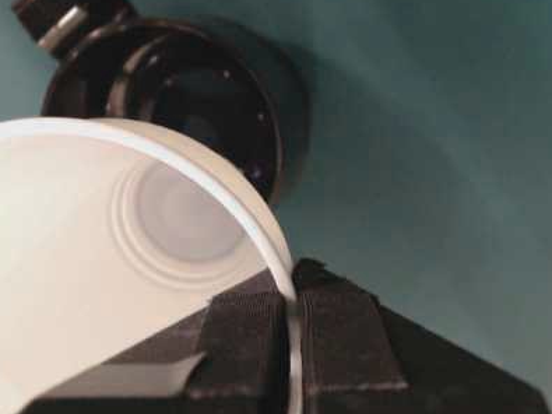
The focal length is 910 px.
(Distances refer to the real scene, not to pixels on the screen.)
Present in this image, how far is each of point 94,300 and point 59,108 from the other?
102 mm

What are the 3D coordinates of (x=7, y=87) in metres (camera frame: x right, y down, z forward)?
(-0.096, -0.043, 0.335)

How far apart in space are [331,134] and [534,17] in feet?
0.253

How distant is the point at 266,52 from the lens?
0.286 meters

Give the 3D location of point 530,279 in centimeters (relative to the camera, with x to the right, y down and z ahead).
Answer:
(8.9, 2.5, 31.5)

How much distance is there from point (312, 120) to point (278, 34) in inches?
1.23

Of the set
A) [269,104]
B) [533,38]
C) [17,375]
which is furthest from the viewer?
[533,38]

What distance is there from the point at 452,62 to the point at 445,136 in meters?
0.025

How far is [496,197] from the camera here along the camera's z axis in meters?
0.311

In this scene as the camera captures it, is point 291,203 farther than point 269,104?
Yes

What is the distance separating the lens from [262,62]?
0.886 feet

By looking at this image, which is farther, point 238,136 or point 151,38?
point 238,136

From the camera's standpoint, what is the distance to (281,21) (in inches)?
12.24

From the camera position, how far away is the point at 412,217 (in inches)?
12.52

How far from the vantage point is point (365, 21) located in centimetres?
30.6

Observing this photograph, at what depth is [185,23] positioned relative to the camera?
259mm

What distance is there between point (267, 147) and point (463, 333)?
0.097 meters

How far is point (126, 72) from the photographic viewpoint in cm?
29.3

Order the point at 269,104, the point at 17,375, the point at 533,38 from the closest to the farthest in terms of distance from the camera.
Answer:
the point at 17,375 < the point at 269,104 < the point at 533,38

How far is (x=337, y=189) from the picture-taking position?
0.321m

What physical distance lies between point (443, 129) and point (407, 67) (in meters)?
0.024

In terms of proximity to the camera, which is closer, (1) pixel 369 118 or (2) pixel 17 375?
(2) pixel 17 375

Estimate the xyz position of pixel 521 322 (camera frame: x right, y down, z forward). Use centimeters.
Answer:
(8.8, 4.1, 31.9)
